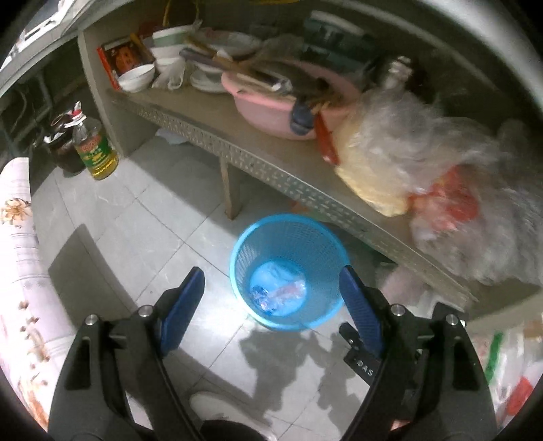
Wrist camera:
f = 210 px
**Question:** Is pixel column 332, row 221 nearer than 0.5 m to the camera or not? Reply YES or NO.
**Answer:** YES

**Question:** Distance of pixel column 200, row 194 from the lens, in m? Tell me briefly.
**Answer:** Pixel column 200, row 194 lies at roughly 0.735 m from the camera.

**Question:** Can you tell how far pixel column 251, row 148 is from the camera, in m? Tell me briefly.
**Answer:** From where the picture was taken, pixel column 251, row 148 is about 0.356 m away.

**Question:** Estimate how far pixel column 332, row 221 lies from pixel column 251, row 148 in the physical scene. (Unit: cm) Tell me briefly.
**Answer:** Taking depth into account, pixel column 251, row 148 and pixel column 332, row 221 are 19.4 cm apart.

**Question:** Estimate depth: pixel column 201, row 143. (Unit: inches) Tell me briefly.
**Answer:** The depth of pixel column 201, row 143 is 16.2 in.

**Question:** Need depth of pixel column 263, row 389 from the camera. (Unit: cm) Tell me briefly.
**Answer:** From the viewpoint of this photo, pixel column 263, row 389 is 43.4 cm away.

